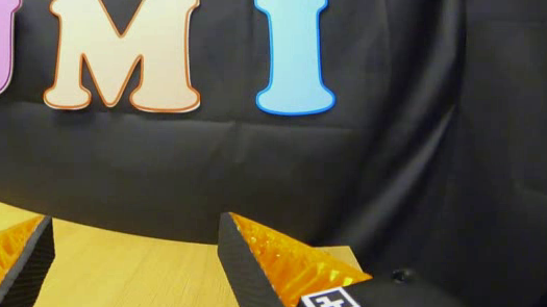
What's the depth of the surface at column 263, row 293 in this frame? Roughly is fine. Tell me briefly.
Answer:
The surface at column 263, row 293 sits 11 cm from the camera.
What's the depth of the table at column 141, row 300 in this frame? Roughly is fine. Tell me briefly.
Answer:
The table at column 141, row 300 sits 50 cm from the camera.
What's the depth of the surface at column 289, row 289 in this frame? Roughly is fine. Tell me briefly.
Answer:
The surface at column 289, row 289 sits 11 cm from the camera.
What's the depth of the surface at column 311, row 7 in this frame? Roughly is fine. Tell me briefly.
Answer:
The surface at column 311, row 7 sits 68 cm from the camera.
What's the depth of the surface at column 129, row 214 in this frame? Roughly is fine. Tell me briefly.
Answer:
The surface at column 129, row 214 sits 73 cm from the camera.
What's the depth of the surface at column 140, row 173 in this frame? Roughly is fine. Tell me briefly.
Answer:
The surface at column 140, row 173 sits 71 cm from the camera.
